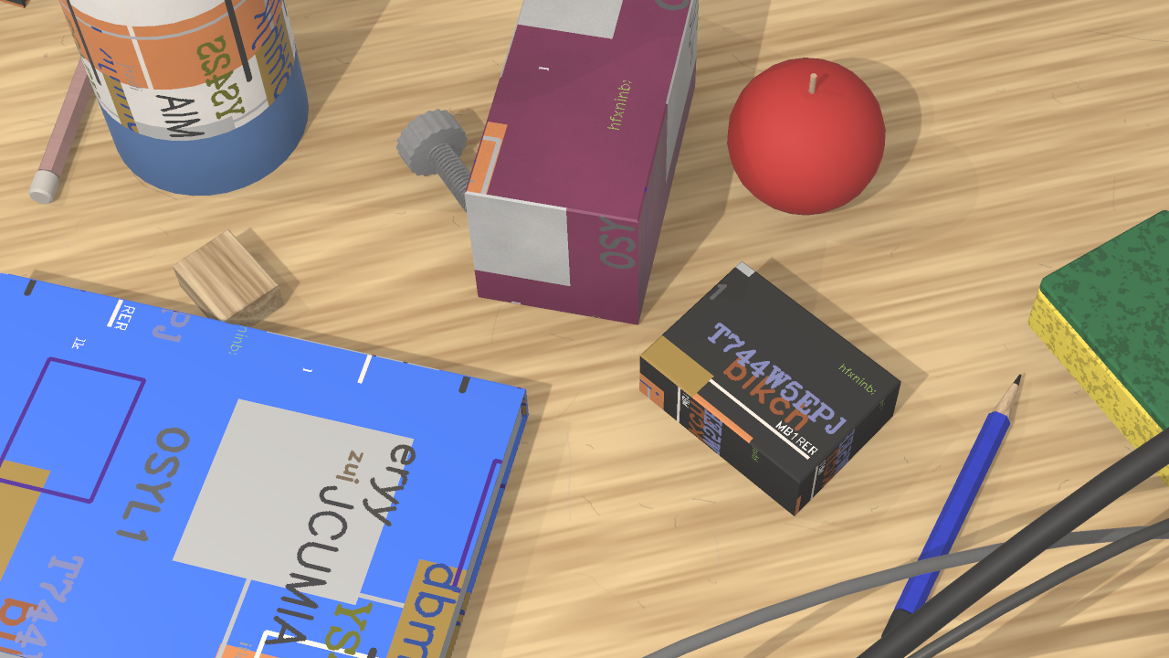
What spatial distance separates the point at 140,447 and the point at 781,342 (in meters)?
0.26

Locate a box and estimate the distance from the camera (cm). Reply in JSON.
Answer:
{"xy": [768, 387], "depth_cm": 74.1}

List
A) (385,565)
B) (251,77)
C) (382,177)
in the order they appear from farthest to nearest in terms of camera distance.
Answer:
(382,177) > (251,77) > (385,565)

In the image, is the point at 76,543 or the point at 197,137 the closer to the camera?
the point at 76,543

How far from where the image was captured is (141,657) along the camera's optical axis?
2.288 feet

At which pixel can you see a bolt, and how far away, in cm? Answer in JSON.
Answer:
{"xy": [437, 150], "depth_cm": 81.8}

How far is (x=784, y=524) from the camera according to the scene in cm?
74.4

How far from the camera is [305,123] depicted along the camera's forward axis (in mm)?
849

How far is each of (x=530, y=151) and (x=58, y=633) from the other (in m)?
0.25

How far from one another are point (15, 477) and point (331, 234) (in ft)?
0.56

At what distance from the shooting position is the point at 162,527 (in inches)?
28.52

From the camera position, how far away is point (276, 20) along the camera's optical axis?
78.3cm

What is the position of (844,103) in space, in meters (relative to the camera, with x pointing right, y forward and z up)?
(0.106, 0.776, 0.092)

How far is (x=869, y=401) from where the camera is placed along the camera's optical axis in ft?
2.42

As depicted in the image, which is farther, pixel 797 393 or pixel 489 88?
pixel 489 88

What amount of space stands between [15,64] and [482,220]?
0.26 m

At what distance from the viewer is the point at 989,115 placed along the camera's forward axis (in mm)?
845

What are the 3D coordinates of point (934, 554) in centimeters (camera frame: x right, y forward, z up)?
(13.4, 72.6, -8.6)

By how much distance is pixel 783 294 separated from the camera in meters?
0.76
